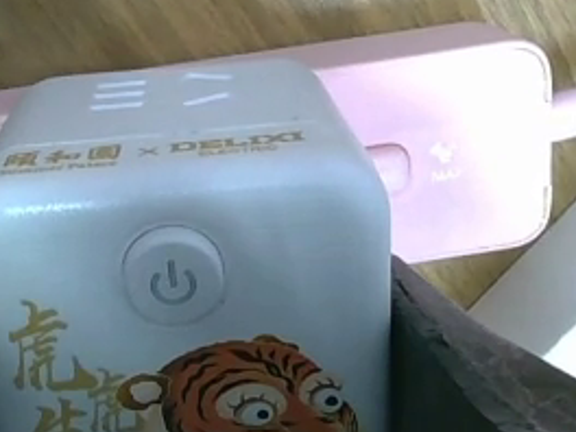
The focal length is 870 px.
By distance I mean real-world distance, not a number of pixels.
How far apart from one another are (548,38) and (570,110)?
1.8cm

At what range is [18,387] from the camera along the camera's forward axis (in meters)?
0.109

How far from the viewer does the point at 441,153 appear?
171 mm

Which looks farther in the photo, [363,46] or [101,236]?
[363,46]

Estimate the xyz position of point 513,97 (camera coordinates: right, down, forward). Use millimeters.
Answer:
(43, -23, 168)

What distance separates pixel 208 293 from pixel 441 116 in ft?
0.255

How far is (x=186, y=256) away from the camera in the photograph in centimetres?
10.5

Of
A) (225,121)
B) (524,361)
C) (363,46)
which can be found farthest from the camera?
(363,46)

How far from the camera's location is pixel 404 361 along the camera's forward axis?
11.8cm

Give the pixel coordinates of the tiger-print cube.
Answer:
(169, 334)

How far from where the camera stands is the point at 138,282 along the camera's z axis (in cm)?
10.5

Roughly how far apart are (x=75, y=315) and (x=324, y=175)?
0.116 feet

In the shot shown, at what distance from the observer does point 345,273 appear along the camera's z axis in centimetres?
10.9

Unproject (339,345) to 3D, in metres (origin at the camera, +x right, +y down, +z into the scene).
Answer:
(0.006, 0.017, 0.113)

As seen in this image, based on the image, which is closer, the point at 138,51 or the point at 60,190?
the point at 60,190

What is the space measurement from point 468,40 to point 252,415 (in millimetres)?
91

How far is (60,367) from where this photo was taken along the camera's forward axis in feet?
0.357

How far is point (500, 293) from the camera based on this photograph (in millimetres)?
212
